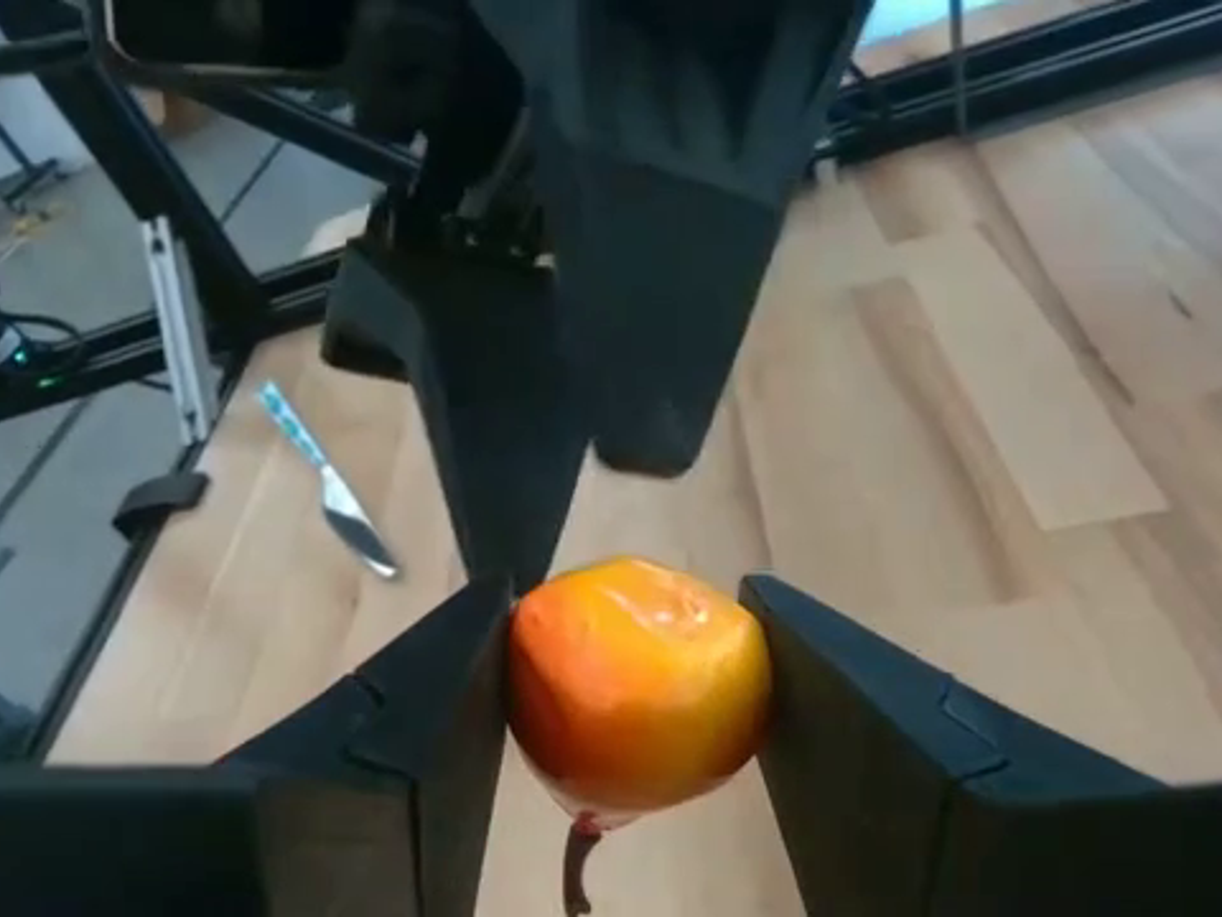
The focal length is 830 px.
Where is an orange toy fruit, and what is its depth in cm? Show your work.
Position in the image: (635, 648)
Edges: (528, 757), (769, 684)
Size in pixels = sqrt((769 - 528)^2 + (757 - 684)^2) = 252 px
True size ≈ 2.7 cm
Depth = focal length * true size / size in pixels = 830 * 2.7 / 252 = 8.9 cm
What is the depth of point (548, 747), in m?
0.09
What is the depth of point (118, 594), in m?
0.45
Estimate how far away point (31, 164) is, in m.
4.73
